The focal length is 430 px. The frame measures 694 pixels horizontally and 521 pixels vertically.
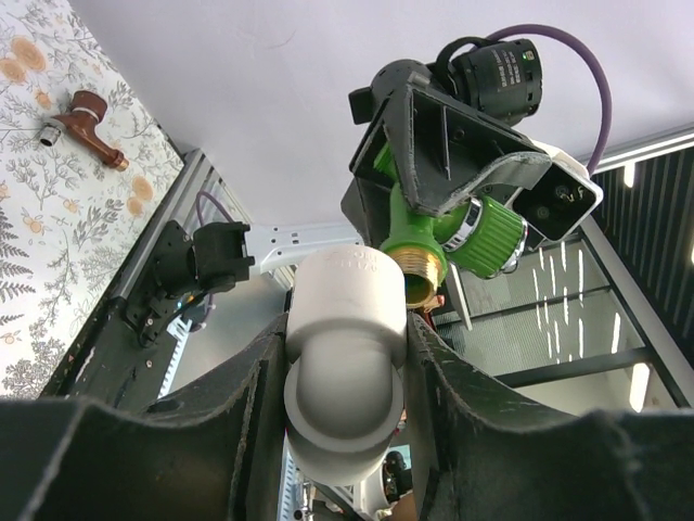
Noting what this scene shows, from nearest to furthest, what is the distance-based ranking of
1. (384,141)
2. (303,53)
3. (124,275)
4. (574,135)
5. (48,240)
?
(384,141) < (48,240) < (124,275) < (303,53) < (574,135)

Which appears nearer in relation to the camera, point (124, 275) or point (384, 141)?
point (384, 141)

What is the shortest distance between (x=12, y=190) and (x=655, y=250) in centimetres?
440.9

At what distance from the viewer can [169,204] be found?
2.232 ft

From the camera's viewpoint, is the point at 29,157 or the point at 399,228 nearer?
the point at 399,228

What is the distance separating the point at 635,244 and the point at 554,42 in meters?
4.008

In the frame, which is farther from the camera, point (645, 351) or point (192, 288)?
point (645, 351)

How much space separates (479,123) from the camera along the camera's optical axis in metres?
0.224

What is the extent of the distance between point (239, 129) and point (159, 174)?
7.15 inches

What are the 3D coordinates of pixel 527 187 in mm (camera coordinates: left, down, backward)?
(-104, -45, -254)

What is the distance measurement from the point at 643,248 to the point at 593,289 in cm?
63.2

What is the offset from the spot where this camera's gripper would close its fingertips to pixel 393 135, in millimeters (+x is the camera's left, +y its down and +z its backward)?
(-21, -80, -54)

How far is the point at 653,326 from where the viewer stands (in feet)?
12.587

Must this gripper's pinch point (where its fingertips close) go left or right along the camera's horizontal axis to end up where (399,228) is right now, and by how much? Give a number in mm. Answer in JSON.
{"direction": "right", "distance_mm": 21}

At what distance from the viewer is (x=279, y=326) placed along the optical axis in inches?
4.82

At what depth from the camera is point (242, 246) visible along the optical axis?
0.561 meters

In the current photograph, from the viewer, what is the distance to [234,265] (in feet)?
1.805

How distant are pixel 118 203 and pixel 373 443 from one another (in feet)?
1.921

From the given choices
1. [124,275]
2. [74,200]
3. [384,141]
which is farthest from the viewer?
[124,275]

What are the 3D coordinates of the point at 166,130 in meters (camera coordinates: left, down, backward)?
(0.345, -0.241, -0.779)

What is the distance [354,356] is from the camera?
11.3cm

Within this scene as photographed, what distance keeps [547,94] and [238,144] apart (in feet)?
1.884

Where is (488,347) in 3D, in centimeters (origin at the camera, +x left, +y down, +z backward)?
(-139.0, 88.7, -436.6)

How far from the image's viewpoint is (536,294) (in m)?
4.429

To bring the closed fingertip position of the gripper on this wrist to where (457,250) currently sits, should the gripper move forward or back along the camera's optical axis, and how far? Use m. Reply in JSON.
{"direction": "forward", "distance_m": 0.061}

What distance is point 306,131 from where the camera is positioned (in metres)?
0.799

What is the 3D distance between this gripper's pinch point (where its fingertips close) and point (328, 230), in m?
0.451
